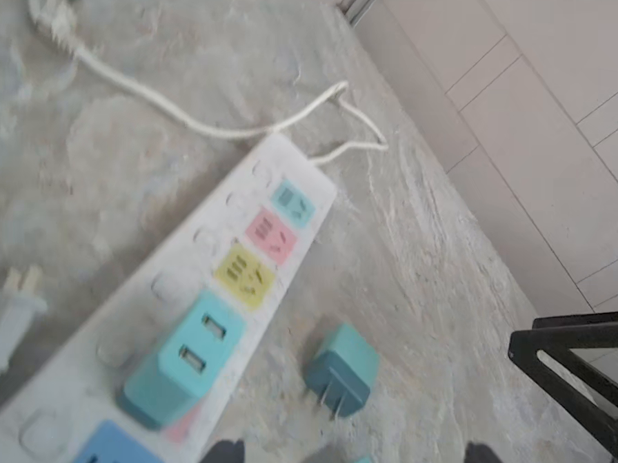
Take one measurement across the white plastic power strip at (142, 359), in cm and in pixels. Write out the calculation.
Real size ≈ 7.7 cm
Opposite edges: (94, 313), (213, 429)
Apparent size = √((213 − 94)² + (429 − 313)²) = 166 px
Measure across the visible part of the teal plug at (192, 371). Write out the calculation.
Real size ≈ 2.6 cm
Opposite edges: (161, 344), (210, 387)
Apparent size = √((210 − 161)² + (387 − 344)²) = 65 px
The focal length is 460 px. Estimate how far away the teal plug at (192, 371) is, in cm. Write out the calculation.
Depth = focal length × real size ÷ apparent size = 460 × 2.6 ÷ 65 = 18.4 cm
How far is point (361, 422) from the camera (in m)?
0.325
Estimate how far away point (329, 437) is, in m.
0.299
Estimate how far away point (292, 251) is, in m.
0.331
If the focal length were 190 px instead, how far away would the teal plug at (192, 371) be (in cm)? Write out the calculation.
Depth = focal length × real size ÷ apparent size = 190 × 2.6 ÷ 65 = 7.6 cm
